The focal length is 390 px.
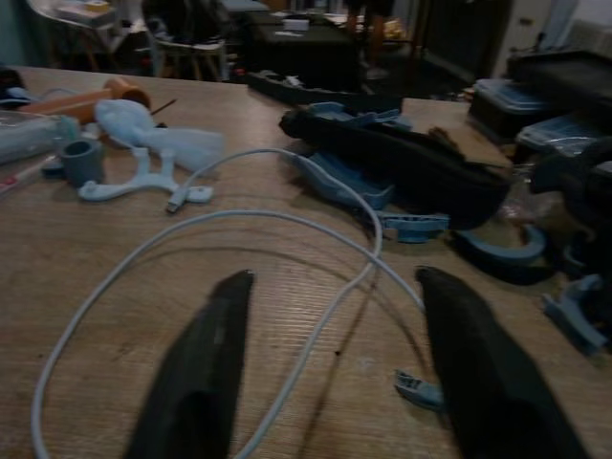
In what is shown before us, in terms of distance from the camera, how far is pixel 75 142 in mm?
315

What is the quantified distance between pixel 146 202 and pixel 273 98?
281 mm

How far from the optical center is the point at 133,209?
30.0 cm

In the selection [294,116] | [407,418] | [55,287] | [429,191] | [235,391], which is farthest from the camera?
[294,116]

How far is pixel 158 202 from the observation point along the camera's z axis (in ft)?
1.015

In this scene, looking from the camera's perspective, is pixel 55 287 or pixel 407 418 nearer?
pixel 407 418

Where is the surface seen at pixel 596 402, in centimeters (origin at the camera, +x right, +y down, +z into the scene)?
(14.1, 8.6, 19.1)

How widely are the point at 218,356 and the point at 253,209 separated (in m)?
0.233

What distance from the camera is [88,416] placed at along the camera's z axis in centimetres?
17.2

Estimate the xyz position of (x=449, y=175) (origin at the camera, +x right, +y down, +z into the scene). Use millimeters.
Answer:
(105, -36, 285)

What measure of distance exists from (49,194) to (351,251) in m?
0.243

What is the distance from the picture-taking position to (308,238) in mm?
283

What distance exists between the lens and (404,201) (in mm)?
322

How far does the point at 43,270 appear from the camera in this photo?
24.4 cm

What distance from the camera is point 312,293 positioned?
240 mm

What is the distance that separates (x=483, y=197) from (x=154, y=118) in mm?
365

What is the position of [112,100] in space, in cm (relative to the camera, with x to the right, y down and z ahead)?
(-18.5, -11.9, 37.3)

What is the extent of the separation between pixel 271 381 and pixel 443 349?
0.399 feet

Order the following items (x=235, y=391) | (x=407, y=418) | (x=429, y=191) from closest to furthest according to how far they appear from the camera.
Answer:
1. (x=235, y=391)
2. (x=407, y=418)
3. (x=429, y=191)

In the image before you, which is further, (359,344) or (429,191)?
(429,191)

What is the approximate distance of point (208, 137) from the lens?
0.345 m

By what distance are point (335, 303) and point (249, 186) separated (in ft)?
0.483
